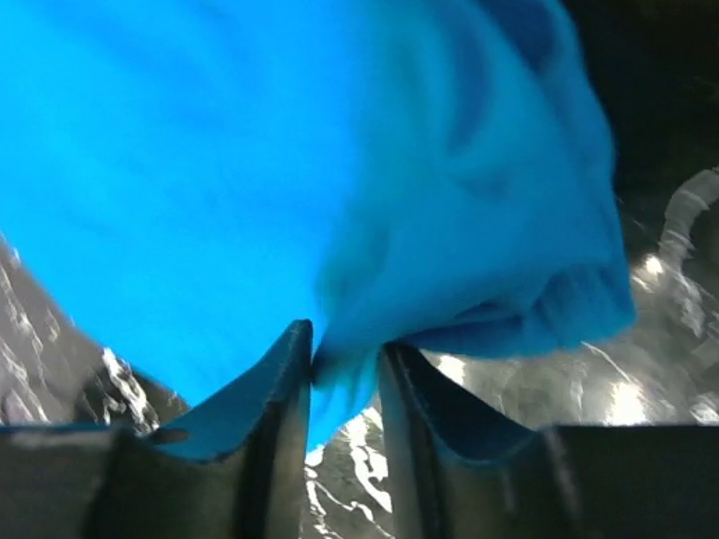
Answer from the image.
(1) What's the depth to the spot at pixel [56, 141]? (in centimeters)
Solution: 18.2
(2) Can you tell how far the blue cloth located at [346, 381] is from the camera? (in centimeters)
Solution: 15.0
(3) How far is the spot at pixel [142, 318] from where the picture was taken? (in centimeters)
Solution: 21.1
